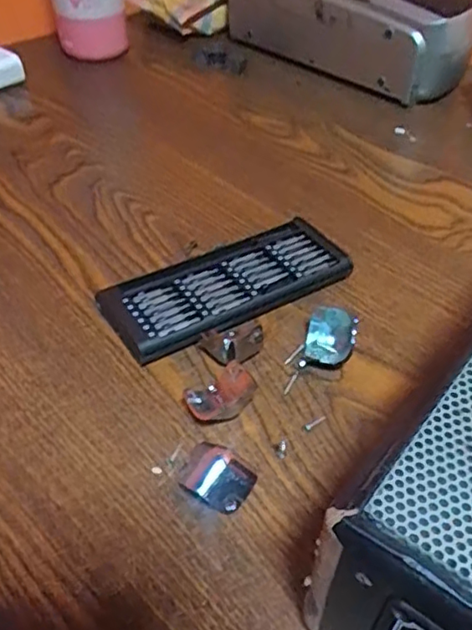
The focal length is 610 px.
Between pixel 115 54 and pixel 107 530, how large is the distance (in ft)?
1.52

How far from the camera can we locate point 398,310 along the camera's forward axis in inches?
14.92

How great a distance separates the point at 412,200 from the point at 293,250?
0.407 feet

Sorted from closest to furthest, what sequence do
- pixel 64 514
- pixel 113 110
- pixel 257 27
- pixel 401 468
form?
pixel 401 468
pixel 64 514
pixel 113 110
pixel 257 27

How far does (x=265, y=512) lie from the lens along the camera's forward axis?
283mm

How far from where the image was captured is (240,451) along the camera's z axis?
0.30 meters

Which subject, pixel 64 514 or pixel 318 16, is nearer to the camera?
pixel 64 514

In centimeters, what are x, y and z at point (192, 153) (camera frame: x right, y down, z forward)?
(-3.3, -12.6, 48.1)

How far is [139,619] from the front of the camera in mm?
249

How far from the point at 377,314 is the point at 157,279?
13.8 cm

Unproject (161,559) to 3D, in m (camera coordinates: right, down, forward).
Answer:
(-0.033, 0.109, 0.267)

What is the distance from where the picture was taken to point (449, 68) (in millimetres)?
545

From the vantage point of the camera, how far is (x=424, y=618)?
0.567 feet

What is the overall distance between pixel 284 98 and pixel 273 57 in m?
0.07

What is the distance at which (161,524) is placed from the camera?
0.28 metres

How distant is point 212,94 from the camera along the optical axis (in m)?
0.56

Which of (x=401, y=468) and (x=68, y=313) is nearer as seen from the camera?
(x=401, y=468)

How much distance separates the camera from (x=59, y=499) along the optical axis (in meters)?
0.29

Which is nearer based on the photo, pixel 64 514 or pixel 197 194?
pixel 64 514

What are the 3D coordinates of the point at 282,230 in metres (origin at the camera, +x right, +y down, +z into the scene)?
(0.031, -0.057, 0.409)

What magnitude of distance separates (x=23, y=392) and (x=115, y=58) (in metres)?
0.38

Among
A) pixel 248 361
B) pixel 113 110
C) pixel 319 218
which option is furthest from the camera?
pixel 113 110

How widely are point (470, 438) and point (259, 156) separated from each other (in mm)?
334
